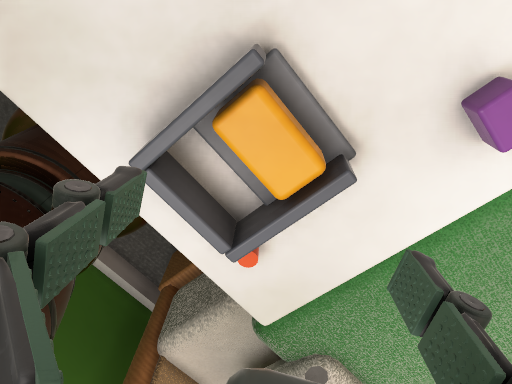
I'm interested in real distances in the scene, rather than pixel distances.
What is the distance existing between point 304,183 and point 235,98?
9.0cm

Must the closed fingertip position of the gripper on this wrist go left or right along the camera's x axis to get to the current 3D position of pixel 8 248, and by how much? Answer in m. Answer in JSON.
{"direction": "left", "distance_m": 0.072}

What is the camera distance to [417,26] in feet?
0.92

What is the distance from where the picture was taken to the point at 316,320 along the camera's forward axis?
75.9cm

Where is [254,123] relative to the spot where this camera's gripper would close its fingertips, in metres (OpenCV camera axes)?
(-0.009, -0.075, 0.106)

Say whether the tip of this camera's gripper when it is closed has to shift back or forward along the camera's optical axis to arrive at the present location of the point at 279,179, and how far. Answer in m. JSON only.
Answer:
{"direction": "forward", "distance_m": 0.127}

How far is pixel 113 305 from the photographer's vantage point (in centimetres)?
136.3

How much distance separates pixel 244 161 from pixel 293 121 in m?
0.05

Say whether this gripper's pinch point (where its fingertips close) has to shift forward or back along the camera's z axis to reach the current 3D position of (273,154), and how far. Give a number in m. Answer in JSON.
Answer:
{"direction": "forward", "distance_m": 0.117}

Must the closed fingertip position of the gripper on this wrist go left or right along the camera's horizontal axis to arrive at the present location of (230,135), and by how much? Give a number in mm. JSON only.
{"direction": "left", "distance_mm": 28}

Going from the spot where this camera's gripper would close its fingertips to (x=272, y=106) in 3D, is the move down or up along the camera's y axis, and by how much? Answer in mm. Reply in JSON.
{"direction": "up", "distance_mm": 87}

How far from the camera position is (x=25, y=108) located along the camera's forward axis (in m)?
0.33

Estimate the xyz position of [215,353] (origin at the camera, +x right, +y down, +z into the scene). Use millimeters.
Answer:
(-114, 453, 988)

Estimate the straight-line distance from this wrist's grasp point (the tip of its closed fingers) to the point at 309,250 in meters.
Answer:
0.22

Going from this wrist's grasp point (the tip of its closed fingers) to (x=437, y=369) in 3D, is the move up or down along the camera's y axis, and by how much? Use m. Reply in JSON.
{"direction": "down", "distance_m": 0.044}

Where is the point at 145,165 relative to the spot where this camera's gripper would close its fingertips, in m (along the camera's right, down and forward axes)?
(-0.099, -0.043, 0.122)

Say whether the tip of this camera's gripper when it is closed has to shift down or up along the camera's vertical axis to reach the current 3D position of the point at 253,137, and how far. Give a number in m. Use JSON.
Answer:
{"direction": "up", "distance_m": 0.065}

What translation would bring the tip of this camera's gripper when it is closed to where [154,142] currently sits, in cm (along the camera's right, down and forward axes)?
(-8.9, -6.1, 11.2)

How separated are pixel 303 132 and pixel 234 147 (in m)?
0.06

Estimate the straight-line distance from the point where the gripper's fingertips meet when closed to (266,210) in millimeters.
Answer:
169
